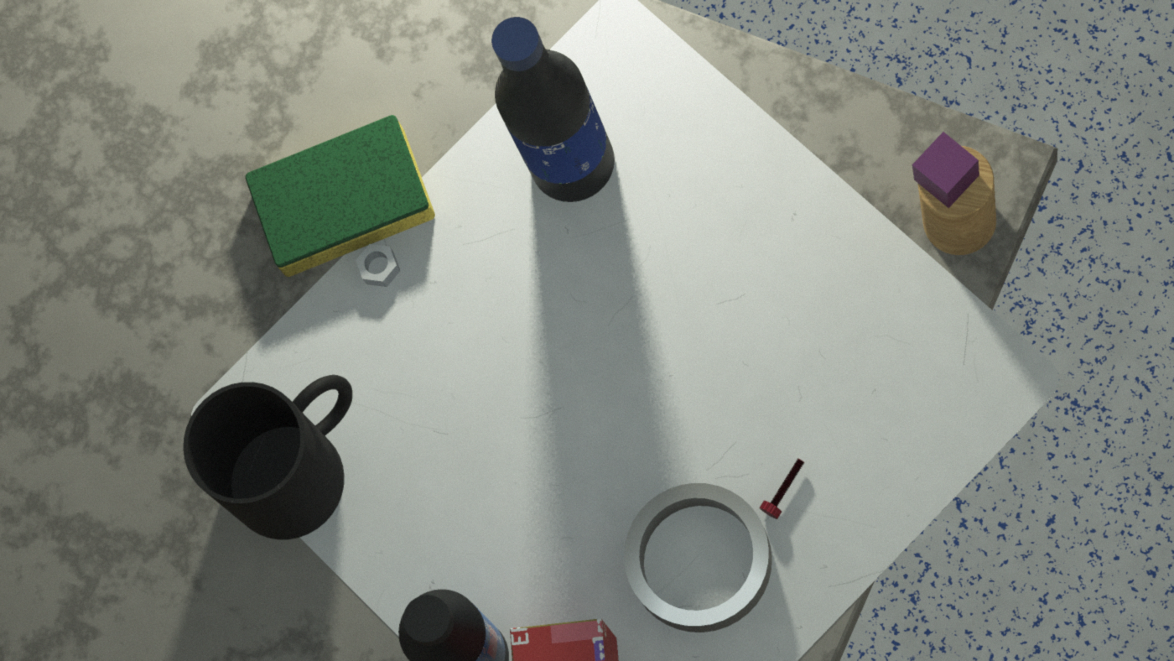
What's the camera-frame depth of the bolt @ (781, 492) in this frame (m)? 1.96 m
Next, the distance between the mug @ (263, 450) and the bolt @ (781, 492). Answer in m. 0.36 m
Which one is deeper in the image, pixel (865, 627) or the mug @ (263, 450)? Pixel (865, 627)
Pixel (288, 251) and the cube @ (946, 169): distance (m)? 0.47 m
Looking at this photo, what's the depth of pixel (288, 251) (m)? 2.04 m
